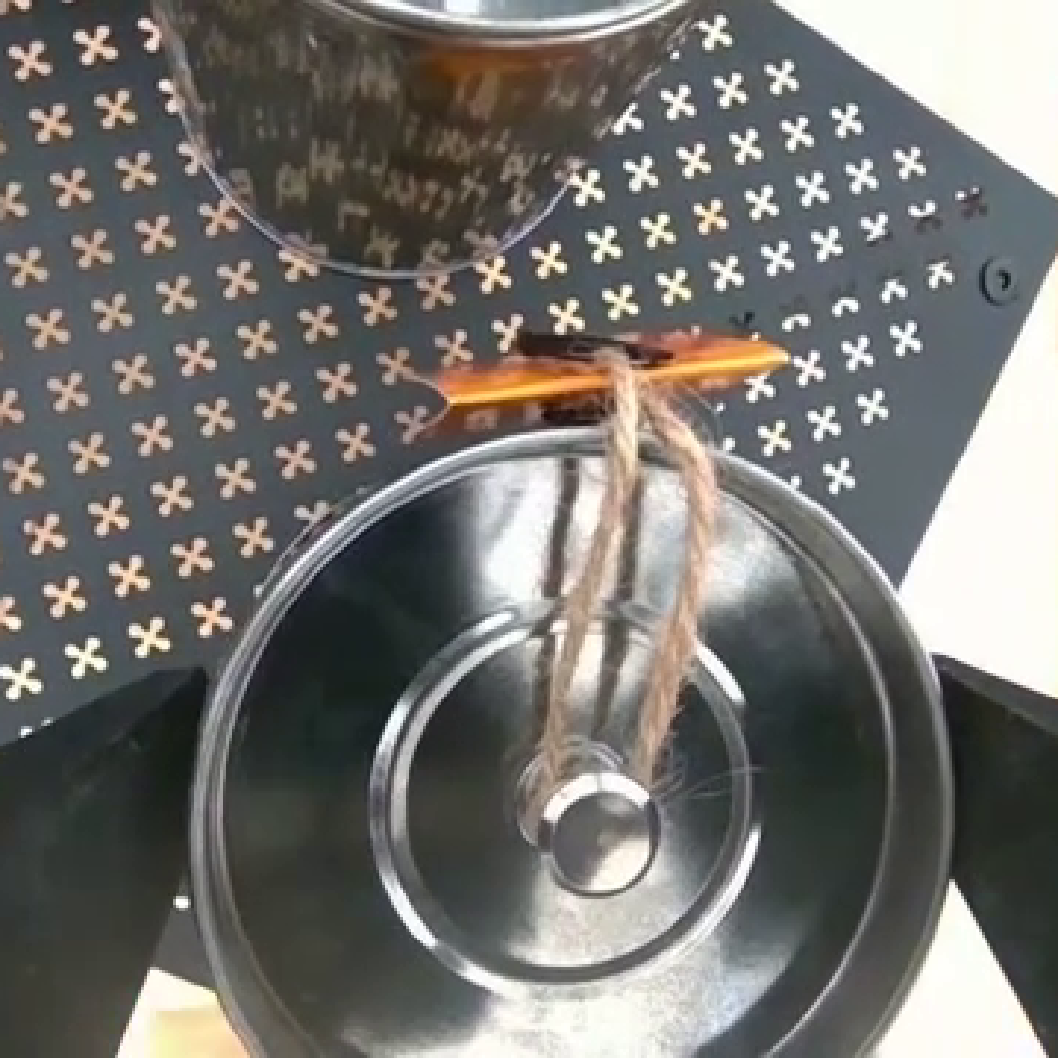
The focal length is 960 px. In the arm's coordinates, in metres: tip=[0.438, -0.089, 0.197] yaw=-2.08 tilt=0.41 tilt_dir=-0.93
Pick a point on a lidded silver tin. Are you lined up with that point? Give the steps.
Lidded silver tin: at (568, 724)
Where the gripper would land: (568, 698)
Gap right in the picture: about -0.003 m
Gap up in the picture: about -0.001 m
Picture right, in the arm's axes = (cos(yaw), sin(yaw)) = (cos(-2.08), sin(-2.08)) = (-0.487, -0.873)
Picture up, in the arm's axes = (-sin(yaw), cos(yaw)) = (0.873, -0.487)
Move = gap right * picture right + gap up * picture up = -0.003 * (-0.487, -0.873) + (-0.001) * (0.873, -0.487) = (0.001, 0.003) m
New position = tip + move = (0.438, -0.089) + (0.001, 0.003) = (0.439, -0.086) m
Length of the move = sqrt(0.001^2 + 0.003^2) = 0.003 m
Lined up (within 0.02 m)? 0.003 < 0.02, so yes
